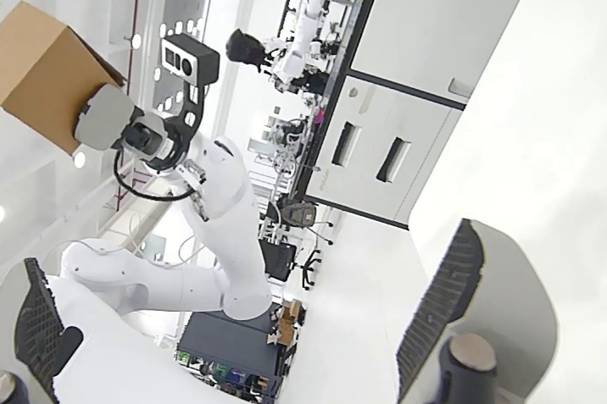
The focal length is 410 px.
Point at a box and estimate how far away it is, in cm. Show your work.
Location: (35, 65)
Opposite edges: (13, 115), (75, 33)
Size in pixels = √((75 - 13)² + (115 - 33)²) = 103 px
Physical size ≈ 8.1 cm
Distance = focal length · physical size / size in pixels = 410 · 8.1 / 103 = 32.2 cm
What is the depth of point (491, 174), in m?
0.576
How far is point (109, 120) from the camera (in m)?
0.374
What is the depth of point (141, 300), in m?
0.684
